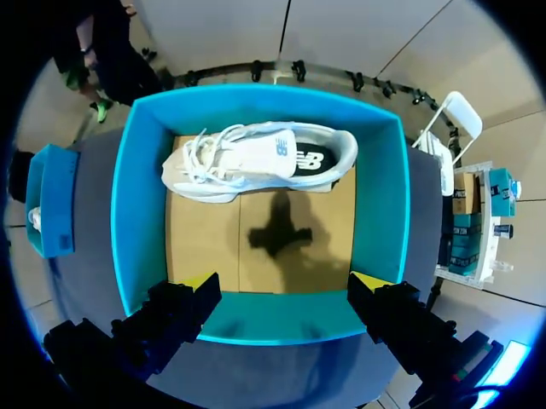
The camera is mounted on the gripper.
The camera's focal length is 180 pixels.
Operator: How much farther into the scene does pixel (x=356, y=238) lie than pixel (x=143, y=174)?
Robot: ~0.110 metres
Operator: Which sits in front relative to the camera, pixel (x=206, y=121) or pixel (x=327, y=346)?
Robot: Pixel (x=206, y=121)
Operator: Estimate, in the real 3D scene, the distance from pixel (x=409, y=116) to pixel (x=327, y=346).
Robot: ~1.929 metres
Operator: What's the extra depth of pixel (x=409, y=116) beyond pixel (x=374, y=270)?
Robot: ~1.024 metres
